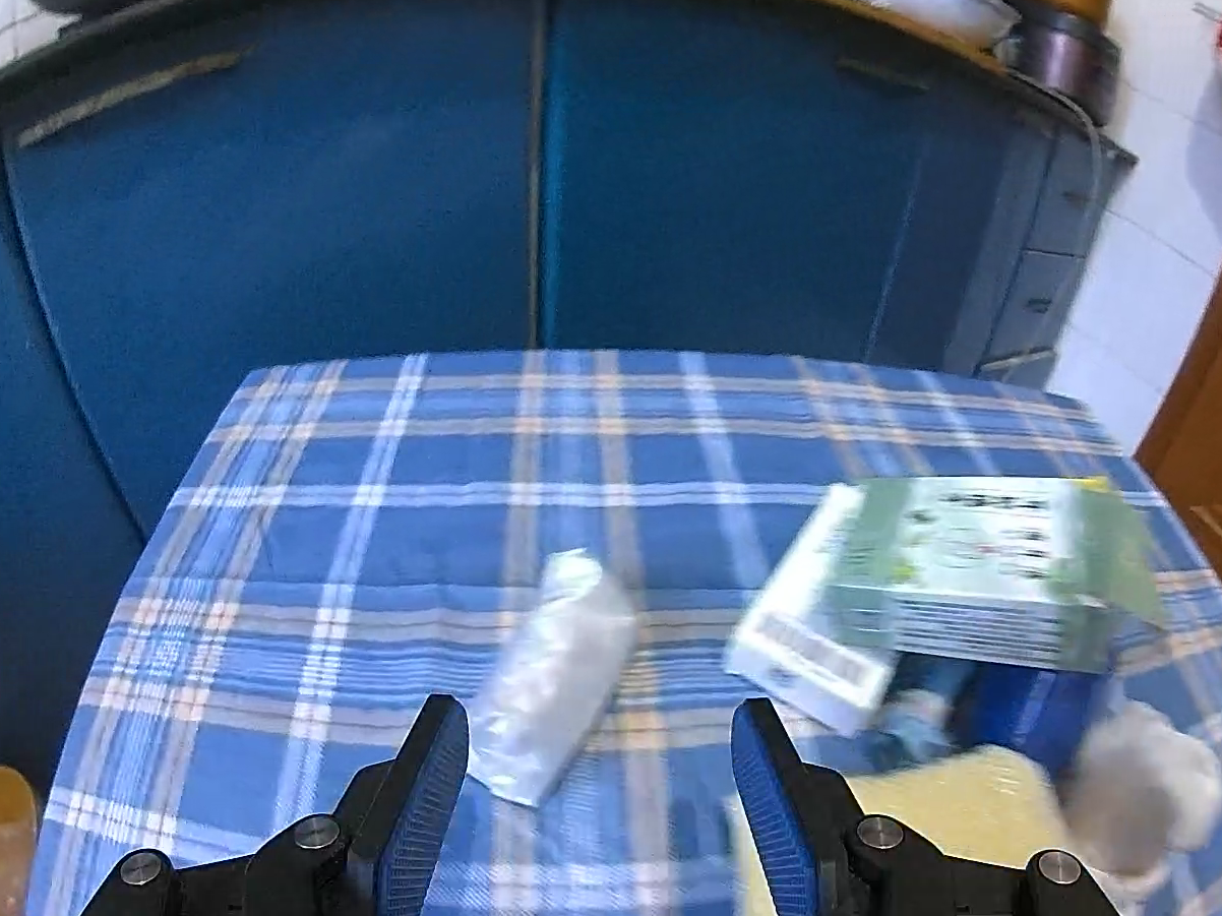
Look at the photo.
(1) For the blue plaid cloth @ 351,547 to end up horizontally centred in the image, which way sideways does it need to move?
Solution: right
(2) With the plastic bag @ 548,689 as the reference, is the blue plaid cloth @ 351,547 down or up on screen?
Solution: up
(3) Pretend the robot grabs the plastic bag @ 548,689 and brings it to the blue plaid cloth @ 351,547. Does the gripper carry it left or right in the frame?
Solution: left
